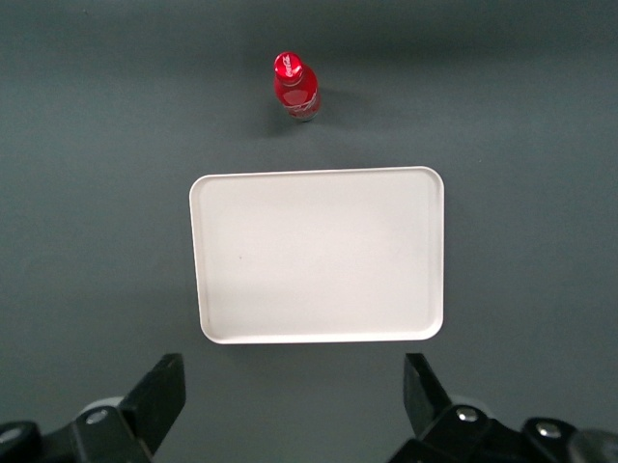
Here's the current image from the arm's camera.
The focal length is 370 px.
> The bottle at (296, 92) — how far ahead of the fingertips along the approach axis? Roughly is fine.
28 centimetres
